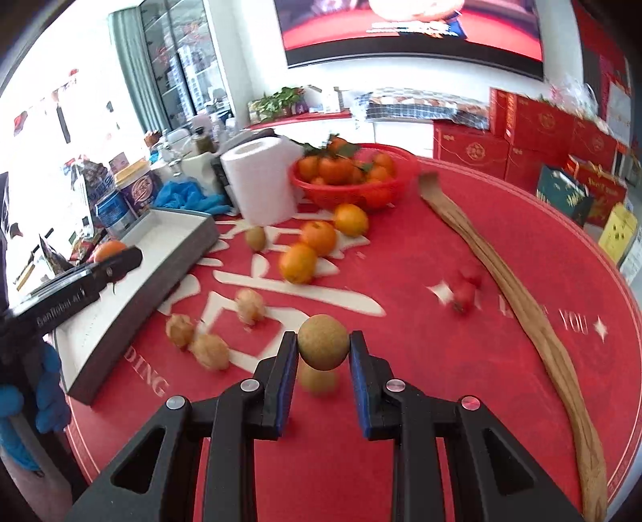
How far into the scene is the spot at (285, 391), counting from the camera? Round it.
0.08 meters
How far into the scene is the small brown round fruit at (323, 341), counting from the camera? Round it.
0.11 meters
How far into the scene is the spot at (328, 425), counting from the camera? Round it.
0.14 meters
